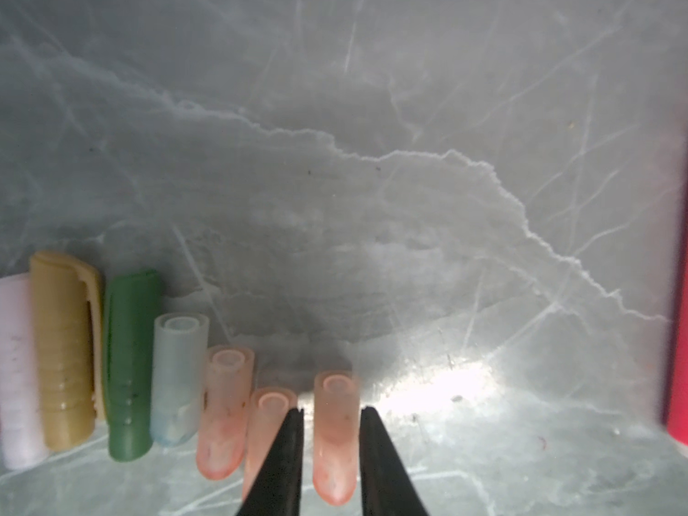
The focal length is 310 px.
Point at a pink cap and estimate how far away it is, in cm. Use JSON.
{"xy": [221, 429], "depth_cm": 9.6}
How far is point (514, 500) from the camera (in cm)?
11.7
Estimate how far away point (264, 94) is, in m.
0.09
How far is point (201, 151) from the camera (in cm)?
9.5
